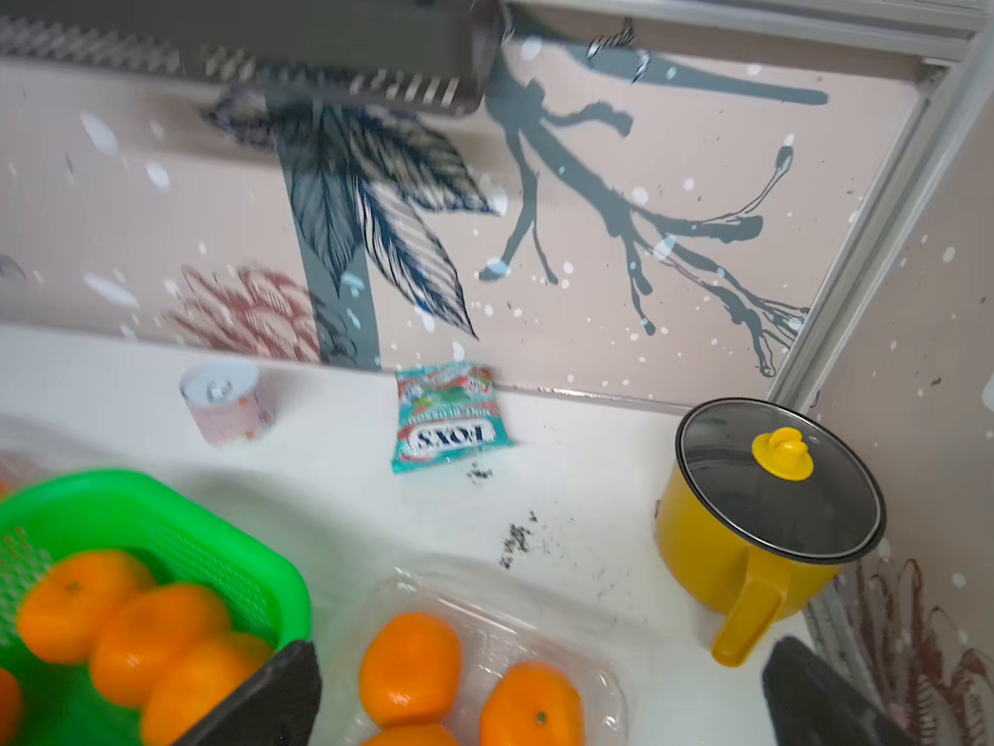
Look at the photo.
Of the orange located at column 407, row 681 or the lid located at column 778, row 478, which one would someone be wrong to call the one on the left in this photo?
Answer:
the lid
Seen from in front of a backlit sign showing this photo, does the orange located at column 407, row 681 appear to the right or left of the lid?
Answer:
left
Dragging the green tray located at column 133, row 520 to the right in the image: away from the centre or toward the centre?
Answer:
toward the centre
